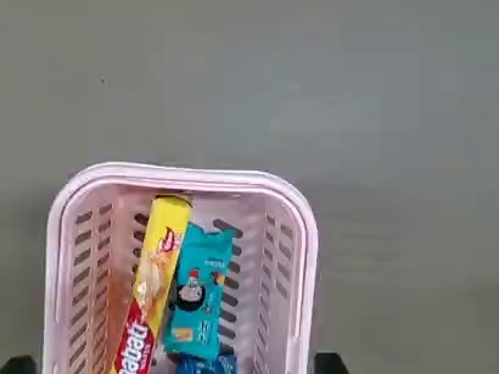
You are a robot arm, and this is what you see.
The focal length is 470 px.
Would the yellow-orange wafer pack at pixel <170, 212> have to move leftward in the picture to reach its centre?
no

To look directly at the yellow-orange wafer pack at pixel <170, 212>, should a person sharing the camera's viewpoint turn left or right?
left

